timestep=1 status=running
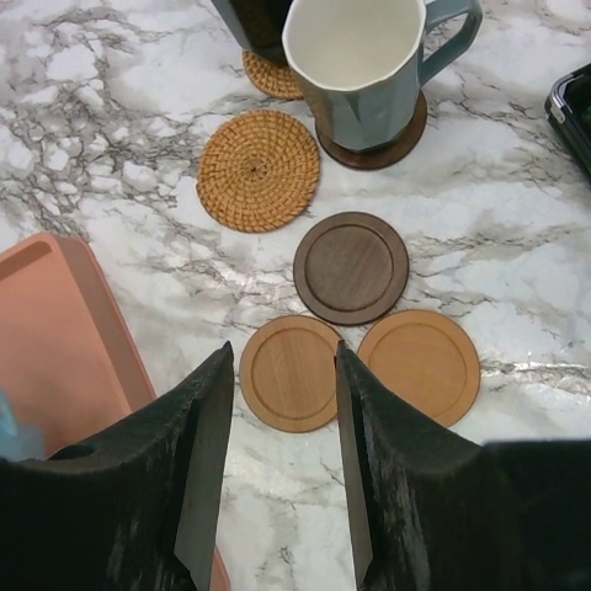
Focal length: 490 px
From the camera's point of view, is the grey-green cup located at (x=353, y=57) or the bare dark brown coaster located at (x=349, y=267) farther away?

My answer is the bare dark brown coaster.

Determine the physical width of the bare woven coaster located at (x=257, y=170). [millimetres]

107 mm

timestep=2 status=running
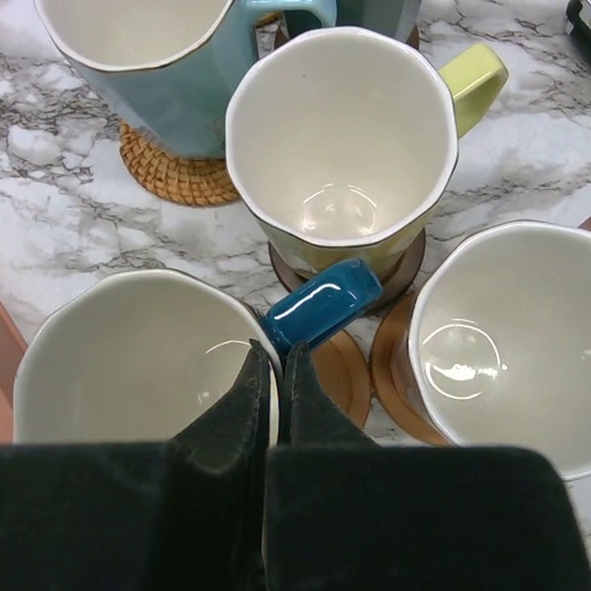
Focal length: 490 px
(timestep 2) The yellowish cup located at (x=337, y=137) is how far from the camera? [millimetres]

203 mm.

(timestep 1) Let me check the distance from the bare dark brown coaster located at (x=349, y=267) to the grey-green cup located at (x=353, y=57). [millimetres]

Approximately 147 mm.

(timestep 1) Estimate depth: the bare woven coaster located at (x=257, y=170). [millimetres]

I'd estimate 404 mm.

